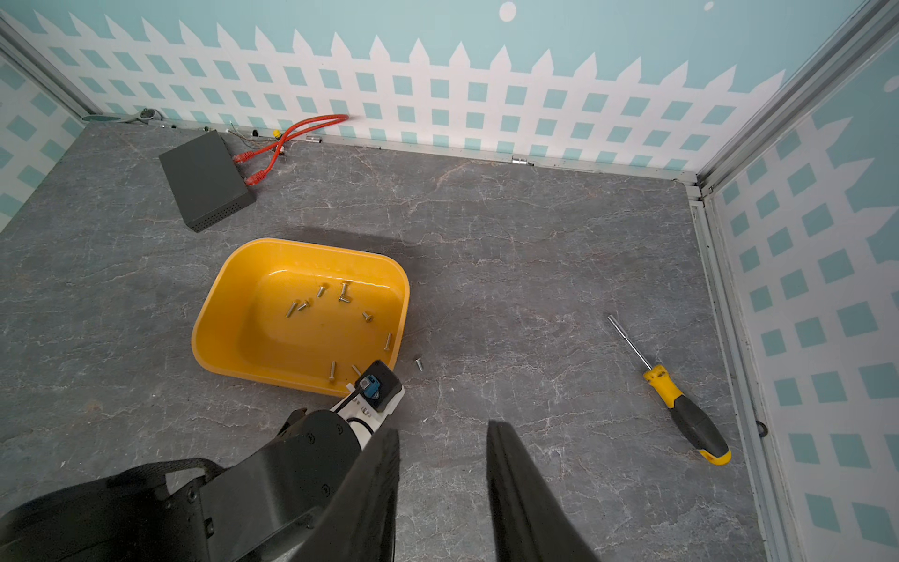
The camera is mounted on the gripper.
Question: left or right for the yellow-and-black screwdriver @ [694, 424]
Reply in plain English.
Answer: To reach the yellow-and-black screwdriver @ [694, 424], the hand has to go right.

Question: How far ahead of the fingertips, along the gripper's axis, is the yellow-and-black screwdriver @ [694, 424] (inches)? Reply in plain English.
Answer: To be level with the yellow-and-black screwdriver @ [694, 424], the gripper must still advance 7.4 inches.

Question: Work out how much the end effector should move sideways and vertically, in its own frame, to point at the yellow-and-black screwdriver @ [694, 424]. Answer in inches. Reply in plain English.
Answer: To center the yellow-and-black screwdriver @ [694, 424] on the tool axis, the gripper moves 11.2 inches right and 8.5 inches down.

